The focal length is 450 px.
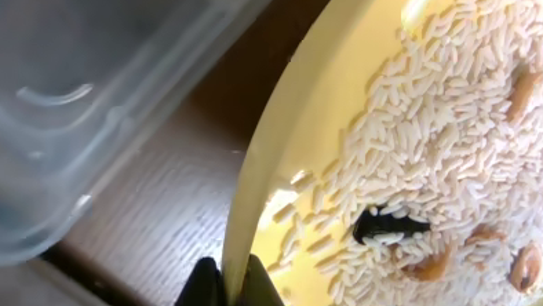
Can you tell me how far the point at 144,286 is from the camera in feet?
0.778

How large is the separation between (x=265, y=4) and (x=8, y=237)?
17.0 centimetres

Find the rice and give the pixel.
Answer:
(473, 93)

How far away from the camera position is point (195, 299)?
0.240ft

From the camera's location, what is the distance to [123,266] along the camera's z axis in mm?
231

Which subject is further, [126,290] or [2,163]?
[126,290]

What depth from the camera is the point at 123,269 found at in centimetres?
23.1

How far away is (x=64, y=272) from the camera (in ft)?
0.724

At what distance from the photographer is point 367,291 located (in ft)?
0.448

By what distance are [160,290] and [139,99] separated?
104 mm

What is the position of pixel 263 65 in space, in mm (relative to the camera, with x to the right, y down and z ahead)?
(-4, -44, 226)

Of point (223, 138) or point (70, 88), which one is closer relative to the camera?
point (70, 88)

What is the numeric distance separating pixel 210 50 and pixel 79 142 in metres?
0.078

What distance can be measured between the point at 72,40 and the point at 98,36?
0.012 meters

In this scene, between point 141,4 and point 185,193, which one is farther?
point 185,193

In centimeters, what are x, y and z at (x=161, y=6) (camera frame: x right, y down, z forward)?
(-5.1, -6.9, 20.2)

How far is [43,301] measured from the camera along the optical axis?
0.725ft

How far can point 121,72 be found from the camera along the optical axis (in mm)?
205
